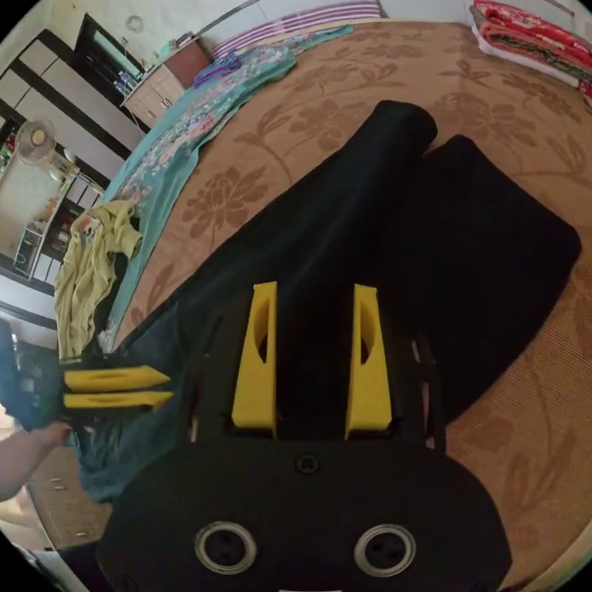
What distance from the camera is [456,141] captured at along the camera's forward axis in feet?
0.73

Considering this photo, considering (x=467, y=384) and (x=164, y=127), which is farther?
(x=164, y=127)

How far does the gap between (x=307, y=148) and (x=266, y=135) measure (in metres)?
0.15

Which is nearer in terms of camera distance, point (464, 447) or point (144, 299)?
point (464, 447)

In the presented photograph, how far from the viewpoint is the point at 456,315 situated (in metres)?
0.18

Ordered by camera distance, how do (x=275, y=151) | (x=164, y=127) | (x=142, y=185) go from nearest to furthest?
(x=275, y=151), (x=142, y=185), (x=164, y=127)

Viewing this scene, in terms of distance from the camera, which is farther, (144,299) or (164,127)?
(164,127)

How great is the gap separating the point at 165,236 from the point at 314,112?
0.44 meters

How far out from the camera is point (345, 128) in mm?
340

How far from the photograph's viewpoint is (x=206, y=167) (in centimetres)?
48.8

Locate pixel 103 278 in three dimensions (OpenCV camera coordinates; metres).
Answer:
(-0.551, -0.048, 0.505)

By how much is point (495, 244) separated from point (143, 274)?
644 millimetres

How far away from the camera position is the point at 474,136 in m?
0.22

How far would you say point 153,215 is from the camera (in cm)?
50.7

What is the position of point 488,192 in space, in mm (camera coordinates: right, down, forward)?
(231, -124, 190)

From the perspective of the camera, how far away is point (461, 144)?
0.715 ft

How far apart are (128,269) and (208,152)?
1.262ft

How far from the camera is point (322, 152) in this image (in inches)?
13.40

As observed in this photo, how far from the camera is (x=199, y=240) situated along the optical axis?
1.322 ft

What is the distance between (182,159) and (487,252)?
2.459ft

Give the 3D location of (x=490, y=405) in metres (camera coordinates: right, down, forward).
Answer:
(0.182, 0.105, 0.147)

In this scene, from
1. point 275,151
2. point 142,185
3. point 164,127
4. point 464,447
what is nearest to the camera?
point 464,447

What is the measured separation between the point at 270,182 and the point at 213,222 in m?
0.13
